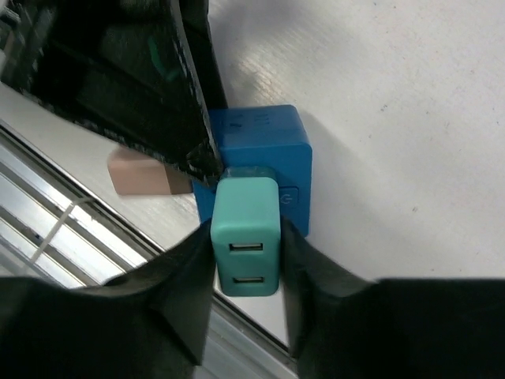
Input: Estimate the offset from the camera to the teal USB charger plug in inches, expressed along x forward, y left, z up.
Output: (4.7, 0.2, -0.5)
